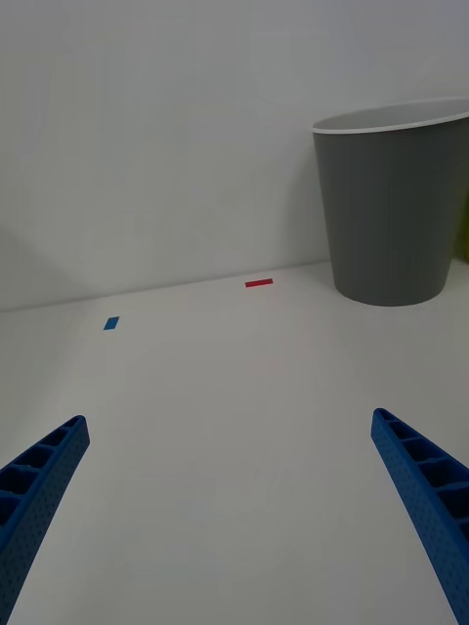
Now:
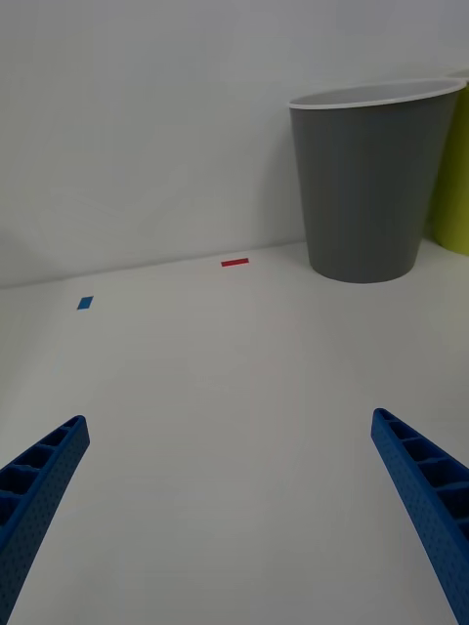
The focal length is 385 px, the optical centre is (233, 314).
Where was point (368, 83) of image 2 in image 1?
[394, 104]
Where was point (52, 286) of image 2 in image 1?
[81, 305]
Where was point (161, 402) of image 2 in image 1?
[179, 426]
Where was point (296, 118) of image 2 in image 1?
[319, 143]
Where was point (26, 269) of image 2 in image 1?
[58, 288]
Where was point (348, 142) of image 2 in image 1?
[370, 166]
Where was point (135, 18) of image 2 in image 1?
[162, 51]
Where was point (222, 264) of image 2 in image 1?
[246, 284]
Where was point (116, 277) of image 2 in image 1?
[143, 297]
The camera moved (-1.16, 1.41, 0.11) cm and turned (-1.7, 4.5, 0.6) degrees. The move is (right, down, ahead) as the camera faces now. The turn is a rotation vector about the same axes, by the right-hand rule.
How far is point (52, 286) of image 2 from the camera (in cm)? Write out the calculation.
Match in image 1: (81, 305)
Lens distortion: small
Without the rotation = (81, 305) rotated by (1.7, -4.5, -0.6) degrees = (45, 295)
Disparity in y = 295 − 286 = 9 px, too small to triangulate
Depth by eye ≈ 65.9 cm
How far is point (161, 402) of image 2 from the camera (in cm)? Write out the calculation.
Match in image 1: (179, 426)
Lens distortion: small
Without the rotation = (179, 426) rotated by (1.7, -4.5, -0.6) degrees = (149, 416)
Disparity in y = 416 − 402 = 14 px
Pixels from centre = 416 − 314 = 102 px
Depth = (focal length × move down − pixels from centre × move ahead) ÷ disparity = (385 × 1.41 − 102 × 0.11) ÷ 14 = (542.85 − 11.22) ÷ 14 = 531.63 ÷ 14 = 38.0 cm
